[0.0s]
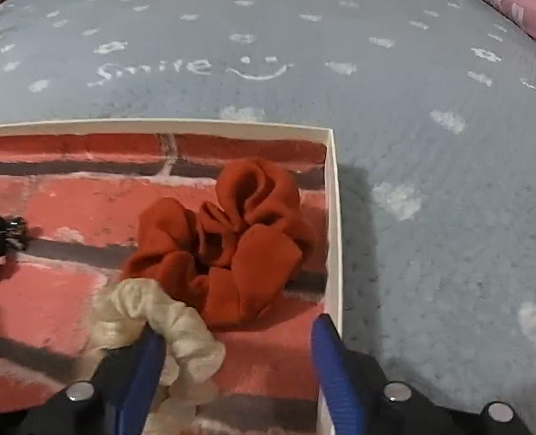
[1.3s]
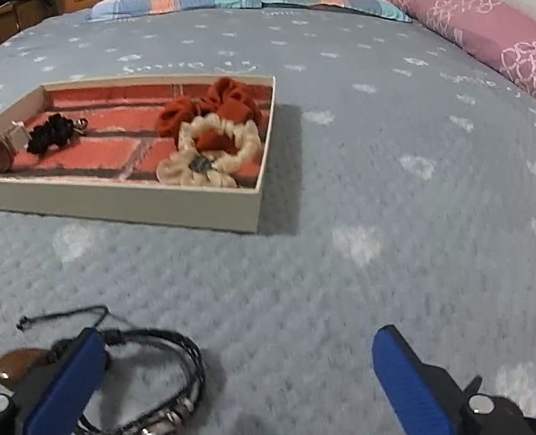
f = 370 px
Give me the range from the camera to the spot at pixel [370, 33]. Around 92.3 centimetres
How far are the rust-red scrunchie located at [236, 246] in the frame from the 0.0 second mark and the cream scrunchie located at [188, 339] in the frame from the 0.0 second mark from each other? Around 6.9 centimetres
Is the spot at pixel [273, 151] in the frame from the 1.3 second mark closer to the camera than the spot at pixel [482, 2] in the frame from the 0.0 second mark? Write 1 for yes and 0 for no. 1
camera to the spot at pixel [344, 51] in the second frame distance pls Around 70.2 centimetres
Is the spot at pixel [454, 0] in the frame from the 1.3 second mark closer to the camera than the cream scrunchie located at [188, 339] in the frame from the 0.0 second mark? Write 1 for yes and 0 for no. 0
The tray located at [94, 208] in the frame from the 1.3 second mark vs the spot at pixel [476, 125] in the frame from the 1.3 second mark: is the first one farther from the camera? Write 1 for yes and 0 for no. 0
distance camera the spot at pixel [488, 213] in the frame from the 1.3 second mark Around 27.8 centimetres
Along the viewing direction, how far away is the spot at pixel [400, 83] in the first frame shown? Around 37.7 centimetres
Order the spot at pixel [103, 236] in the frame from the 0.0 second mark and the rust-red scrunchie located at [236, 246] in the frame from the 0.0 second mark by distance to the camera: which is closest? The rust-red scrunchie located at [236, 246] in the frame from the 0.0 second mark
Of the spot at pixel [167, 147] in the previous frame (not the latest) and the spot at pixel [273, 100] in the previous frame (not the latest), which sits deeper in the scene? The spot at pixel [273, 100] in the previous frame (not the latest)
